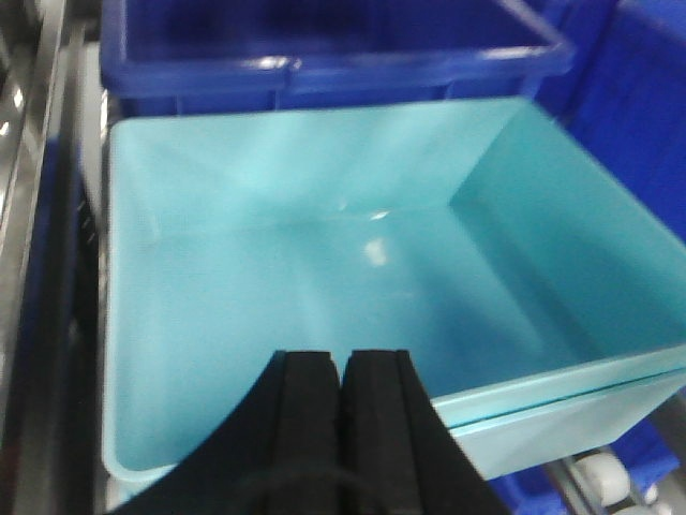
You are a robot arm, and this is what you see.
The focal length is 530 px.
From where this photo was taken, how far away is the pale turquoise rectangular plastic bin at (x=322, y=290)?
The camera sees the pale turquoise rectangular plastic bin at (x=322, y=290) at a depth of 393 mm.
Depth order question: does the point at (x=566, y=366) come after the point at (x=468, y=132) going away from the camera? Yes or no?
No.
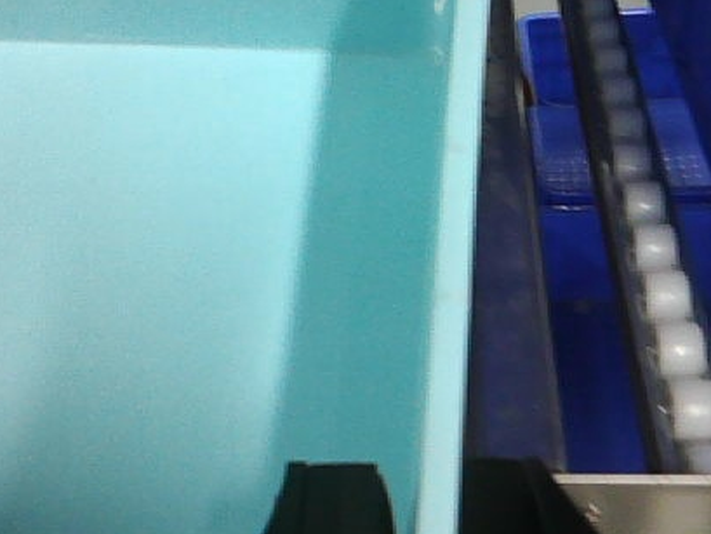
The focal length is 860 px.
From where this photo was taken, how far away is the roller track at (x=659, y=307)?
The camera sees the roller track at (x=659, y=307) at a depth of 437 mm.
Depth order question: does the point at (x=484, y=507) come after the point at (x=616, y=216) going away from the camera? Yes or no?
No.
